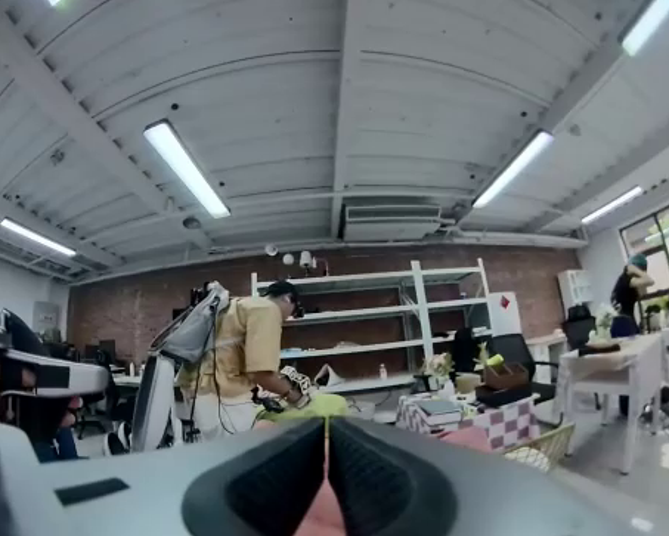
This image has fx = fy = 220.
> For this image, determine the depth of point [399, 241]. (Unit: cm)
approximately 337.1 centimetres
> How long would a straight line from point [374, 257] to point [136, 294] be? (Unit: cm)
approximately 394.5 centimetres
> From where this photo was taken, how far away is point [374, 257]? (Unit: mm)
approximately 3356 millimetres
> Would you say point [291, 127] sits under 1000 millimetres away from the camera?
no
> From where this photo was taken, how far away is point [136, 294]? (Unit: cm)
approximately 296.3 centimetres
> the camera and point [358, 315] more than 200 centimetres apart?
yes
